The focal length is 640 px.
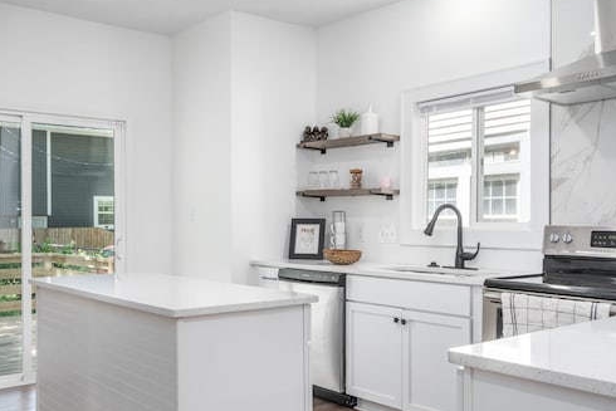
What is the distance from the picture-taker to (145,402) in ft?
7.83

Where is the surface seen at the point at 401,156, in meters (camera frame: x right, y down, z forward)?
(0.64, -0.33, 4.44)

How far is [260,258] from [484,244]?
5.47ft

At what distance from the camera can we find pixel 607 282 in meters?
3.09

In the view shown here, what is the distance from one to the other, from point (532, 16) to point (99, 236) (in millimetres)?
3437

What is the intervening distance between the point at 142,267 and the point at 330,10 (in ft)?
8.11

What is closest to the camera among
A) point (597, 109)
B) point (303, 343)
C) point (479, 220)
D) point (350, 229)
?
point (303, 343)

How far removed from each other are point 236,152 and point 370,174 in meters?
0.98

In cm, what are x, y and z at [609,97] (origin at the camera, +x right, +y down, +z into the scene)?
(152, -54, 334)

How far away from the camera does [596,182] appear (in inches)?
135

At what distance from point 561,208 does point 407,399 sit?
135 cm

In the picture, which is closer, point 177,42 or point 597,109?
point 597,109

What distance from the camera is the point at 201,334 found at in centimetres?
229

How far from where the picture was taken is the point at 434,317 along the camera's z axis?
349 cm

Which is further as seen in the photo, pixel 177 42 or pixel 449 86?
pixel 177 42

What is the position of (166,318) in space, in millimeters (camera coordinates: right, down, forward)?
(-510, 408, 2282)

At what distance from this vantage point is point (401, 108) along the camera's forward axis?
14.5 ft

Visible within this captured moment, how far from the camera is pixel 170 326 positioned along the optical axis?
2.25 m

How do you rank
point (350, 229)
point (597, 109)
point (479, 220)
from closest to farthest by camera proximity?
point (597, 109)
point (479, 220)
point (350, 229)

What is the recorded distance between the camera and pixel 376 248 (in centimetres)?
460

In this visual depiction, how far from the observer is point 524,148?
150 inches

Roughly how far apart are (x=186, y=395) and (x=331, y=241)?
2.67 metres
